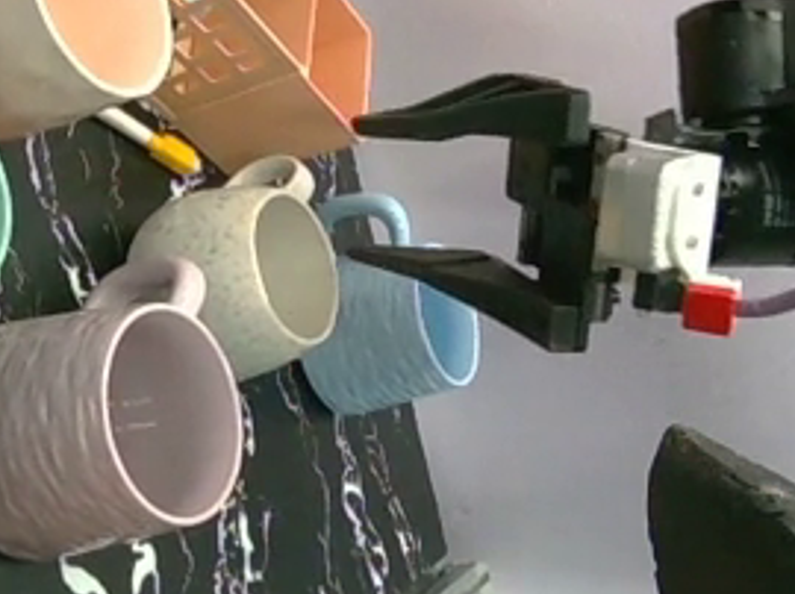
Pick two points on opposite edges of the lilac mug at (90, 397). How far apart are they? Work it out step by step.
Actual size ≈ 8.8 cm
Endpoints: (71, 316), (124, 539)
Size in the image = √((124 − 71)² + (539 − 316)²) = 229 px
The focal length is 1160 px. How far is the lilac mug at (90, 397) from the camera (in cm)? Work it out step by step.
Distance from the camera = focal length × actual size ÷ size in the image = 1160 × 8.8 ÷ 229 = 44.6 cm
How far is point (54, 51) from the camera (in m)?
0.439
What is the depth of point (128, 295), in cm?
52.0
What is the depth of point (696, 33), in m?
0.527
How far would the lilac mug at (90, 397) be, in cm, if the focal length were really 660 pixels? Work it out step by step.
Distance from the camera = focal length × actual size ÷ size in the image = 660 × 8.8 ÷ 229 = 25.4 cm
